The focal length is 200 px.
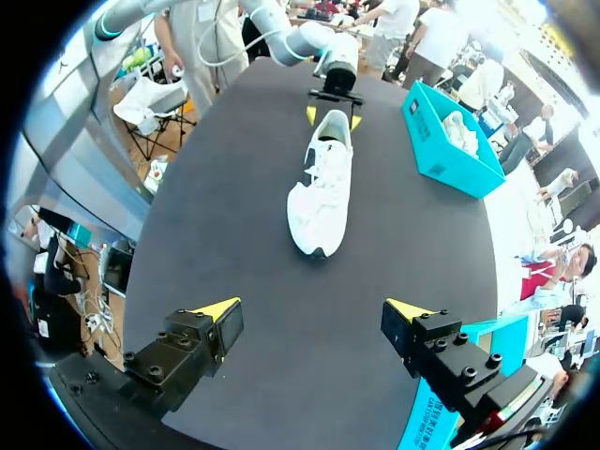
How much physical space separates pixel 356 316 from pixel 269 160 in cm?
36.9

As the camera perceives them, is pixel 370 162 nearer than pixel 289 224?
No

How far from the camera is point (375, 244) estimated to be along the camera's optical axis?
38.4 cm

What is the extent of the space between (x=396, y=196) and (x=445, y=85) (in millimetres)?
4047

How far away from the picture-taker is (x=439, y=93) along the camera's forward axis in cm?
50.0

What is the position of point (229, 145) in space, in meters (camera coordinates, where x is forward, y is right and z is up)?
(0.417, -0.205, 0.206)

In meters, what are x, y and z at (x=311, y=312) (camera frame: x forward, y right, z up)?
(0.320, -0.004, -0.141)

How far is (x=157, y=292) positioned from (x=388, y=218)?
504 mm

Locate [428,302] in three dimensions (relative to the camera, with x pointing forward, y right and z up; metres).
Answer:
(0.356, 0.250, -0.155)

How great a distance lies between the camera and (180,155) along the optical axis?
1.278 ft

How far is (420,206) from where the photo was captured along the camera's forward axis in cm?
44.0

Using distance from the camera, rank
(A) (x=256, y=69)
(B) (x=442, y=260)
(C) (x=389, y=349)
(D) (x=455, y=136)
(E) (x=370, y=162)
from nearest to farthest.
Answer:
(C) (x=389, y=349), (B) (x=442, y=260), (E) (x=370, y=162), (D) (x=455, y=136), (A) (x=256, y=69)

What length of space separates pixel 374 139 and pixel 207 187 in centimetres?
45.2

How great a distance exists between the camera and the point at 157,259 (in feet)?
0.981

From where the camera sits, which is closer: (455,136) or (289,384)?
(289,384)

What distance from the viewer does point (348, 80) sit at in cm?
35.8

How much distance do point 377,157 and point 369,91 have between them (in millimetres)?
391

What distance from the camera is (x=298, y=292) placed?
1.081 ft

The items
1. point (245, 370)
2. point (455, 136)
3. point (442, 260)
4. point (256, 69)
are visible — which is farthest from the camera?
point (256, 69)

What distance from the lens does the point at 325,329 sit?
0.312m

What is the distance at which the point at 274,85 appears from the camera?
1.771 feet

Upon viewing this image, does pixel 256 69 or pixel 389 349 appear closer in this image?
pixel 389 349

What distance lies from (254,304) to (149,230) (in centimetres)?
28.0
